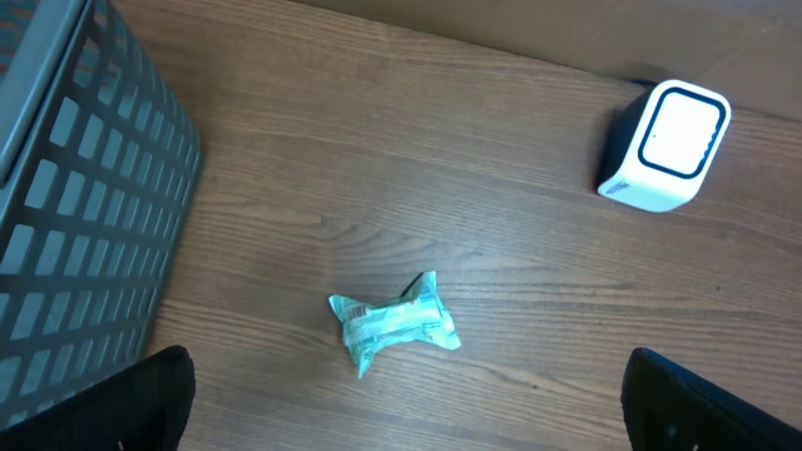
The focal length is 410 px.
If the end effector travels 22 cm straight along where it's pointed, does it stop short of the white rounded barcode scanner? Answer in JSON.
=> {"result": true}
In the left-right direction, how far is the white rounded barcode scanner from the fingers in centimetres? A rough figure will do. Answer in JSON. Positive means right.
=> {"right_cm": 27}
